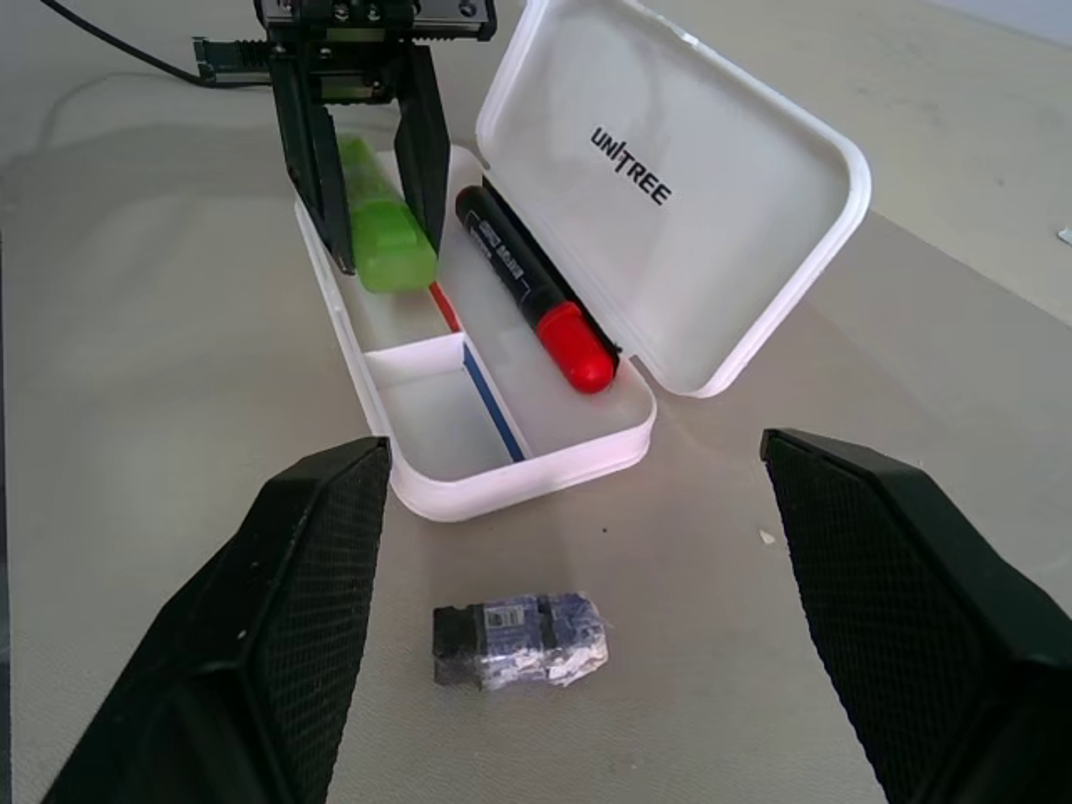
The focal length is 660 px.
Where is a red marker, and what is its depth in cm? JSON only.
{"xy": [521, 285], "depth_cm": 25.3}
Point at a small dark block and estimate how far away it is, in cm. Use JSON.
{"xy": [511, 640], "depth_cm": 16.0}
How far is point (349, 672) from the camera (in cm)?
8.0
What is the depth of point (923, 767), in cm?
6.4
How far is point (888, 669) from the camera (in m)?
0.069
